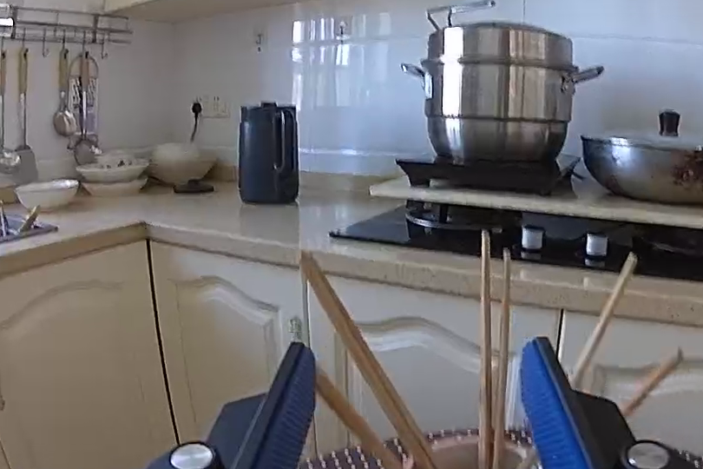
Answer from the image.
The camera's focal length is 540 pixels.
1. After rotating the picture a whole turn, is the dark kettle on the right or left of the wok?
Left.
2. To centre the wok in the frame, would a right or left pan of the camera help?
Right.
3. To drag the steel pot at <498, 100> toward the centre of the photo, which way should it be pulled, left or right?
Left.
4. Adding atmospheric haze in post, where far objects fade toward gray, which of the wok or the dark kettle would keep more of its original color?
The wok.
